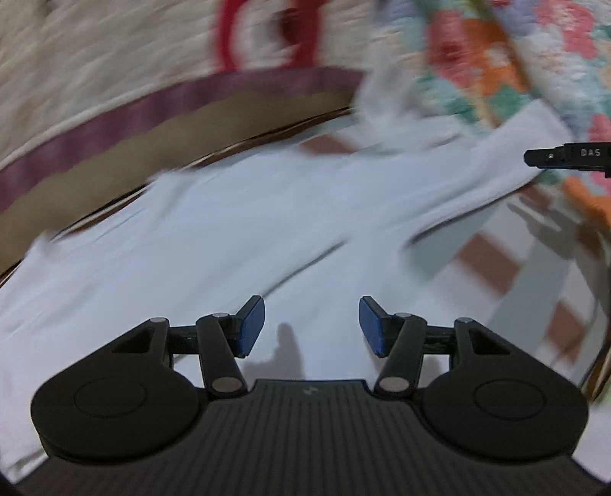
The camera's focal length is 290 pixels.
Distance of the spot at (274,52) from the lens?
28.8 centimetres

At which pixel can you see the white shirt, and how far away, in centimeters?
(214,244), 28.7 centimetres

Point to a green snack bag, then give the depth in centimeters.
I'd need a view that shows the green snack bag, and this one doesn't.

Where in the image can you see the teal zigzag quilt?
I can't tell, because I don't see any teal zigzag quilt.

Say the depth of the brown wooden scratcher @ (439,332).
I'd need a view that shows the brown wooden scratcher, and this one doesn't.

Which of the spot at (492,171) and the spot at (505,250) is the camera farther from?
The spot at (492,171)

